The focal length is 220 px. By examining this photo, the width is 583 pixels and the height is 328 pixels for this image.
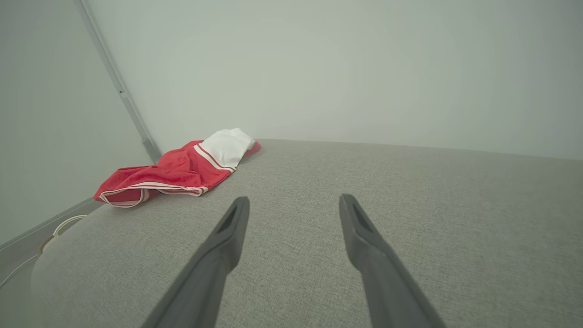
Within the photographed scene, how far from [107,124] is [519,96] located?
1593 mm

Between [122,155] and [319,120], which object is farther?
[122,155]

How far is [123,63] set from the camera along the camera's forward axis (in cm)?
105.2

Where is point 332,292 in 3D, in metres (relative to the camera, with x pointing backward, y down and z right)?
(-0.193, 0.094, 0.036)

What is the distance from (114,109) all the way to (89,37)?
1.101 ft

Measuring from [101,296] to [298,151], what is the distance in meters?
0.369

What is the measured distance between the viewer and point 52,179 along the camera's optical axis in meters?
1.007

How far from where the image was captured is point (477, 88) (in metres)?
0.447

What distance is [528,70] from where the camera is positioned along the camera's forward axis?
1.280ft

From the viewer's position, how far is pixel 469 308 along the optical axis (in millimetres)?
162

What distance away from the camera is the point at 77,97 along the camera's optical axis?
3.336ft

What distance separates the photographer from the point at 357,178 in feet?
1.069

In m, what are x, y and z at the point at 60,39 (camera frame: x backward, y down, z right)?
(-0.911, -0.624, -1.001)

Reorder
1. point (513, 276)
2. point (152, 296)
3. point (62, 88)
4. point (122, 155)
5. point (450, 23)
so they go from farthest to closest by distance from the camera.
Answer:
point (122, 155) → point (62, 88) → point (450, 23) → point (152, 296) → point (513, 276)

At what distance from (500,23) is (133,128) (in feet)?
5.101

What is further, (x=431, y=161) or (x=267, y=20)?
(x=267, y=20)

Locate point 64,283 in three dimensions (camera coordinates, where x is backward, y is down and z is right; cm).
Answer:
(-28.4, 13.2, -30.0)

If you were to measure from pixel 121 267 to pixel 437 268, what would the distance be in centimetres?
34.9

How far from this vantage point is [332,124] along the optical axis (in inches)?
26.33

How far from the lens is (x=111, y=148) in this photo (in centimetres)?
119.1

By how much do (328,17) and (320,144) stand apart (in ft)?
1.050

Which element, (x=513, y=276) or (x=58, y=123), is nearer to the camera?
(x=513, y=276)

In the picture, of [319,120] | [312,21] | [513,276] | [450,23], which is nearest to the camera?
[513,276]
